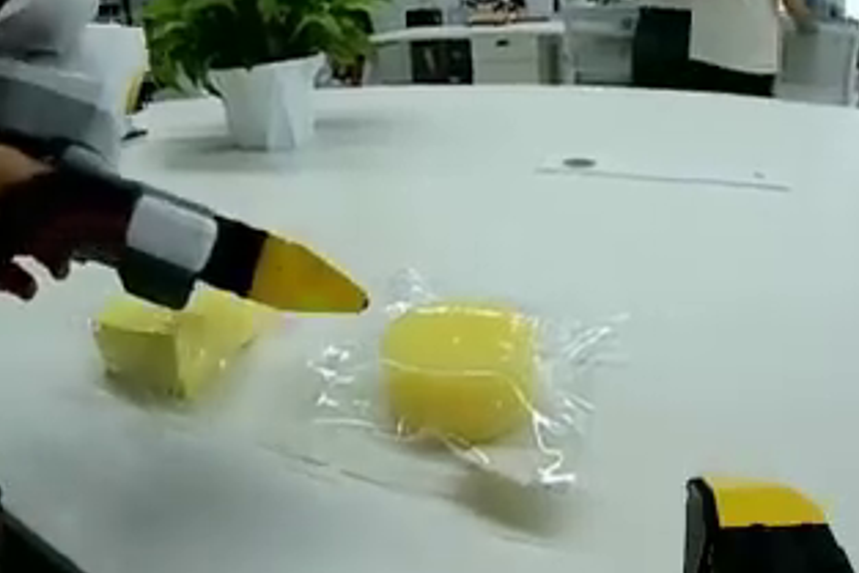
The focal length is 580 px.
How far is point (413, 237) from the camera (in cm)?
48.5
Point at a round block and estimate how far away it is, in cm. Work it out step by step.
Location: (462, 371)
Endpoints: (382, 374), (536, 374)
Apparent size = 536 - 382 = 154 px
Physical size ≈ 7.1 cm
Distance from the camera = focal length · physical size / apparent size = 580 · 7.1 / 154 = 26.7 cm
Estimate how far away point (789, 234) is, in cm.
38.8
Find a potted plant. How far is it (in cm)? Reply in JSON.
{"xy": [259, 39], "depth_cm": 76.9}
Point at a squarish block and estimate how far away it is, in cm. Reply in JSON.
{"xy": [168, 338], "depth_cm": 30.0}
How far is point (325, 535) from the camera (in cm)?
21.3
